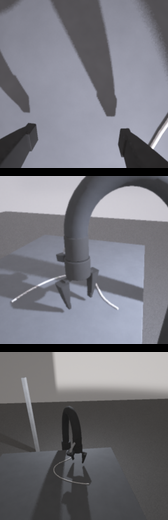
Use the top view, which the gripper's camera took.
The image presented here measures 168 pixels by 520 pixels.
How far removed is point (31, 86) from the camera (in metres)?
0.14

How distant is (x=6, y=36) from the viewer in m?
0.13

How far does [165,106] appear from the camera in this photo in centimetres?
13.8

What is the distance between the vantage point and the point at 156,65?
12.8 cm

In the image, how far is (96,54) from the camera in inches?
5.05

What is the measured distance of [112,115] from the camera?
143 mm

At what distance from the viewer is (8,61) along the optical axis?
0.437ft

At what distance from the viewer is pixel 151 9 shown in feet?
0.38
